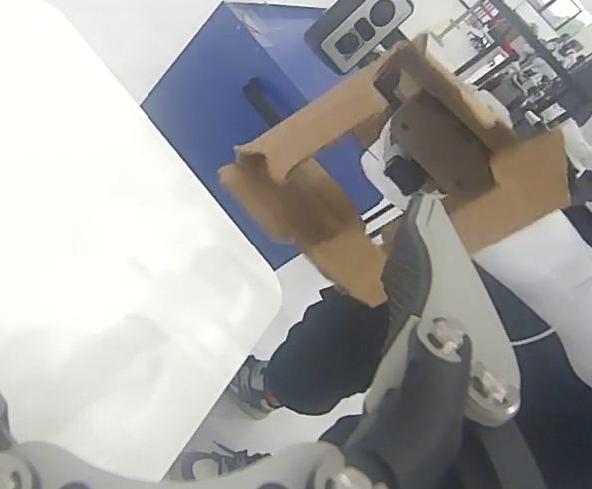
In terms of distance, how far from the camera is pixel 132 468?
1.393ft

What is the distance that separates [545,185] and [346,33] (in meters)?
0.193

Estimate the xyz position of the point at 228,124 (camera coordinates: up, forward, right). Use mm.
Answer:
(199, 783, -108)

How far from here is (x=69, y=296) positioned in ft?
1.475

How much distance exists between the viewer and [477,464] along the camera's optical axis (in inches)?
3.78

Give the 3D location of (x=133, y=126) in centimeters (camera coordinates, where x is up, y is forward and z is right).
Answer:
(16.8, 64.5, -22.9)

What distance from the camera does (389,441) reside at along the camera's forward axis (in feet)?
0.259

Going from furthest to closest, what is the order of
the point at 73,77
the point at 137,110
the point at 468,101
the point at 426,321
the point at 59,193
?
the point at 137,110 > the point at 73,77 > the point at 59,193 > the point at 468,101 > the point at 426,321

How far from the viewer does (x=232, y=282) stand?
0.640m

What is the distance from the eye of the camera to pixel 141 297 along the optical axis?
51.8 centimetres

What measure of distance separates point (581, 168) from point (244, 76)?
2.640 metres

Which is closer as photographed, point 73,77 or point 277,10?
point 73,77

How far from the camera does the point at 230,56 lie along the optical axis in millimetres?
745

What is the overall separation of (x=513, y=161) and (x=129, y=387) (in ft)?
1.301

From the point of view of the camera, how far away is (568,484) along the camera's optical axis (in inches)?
24.44

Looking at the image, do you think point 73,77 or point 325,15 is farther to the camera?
point 73,77

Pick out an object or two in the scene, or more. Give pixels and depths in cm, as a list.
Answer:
- carton [530,188]: 18.9 cm

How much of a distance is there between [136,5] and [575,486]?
235.1 centimetres
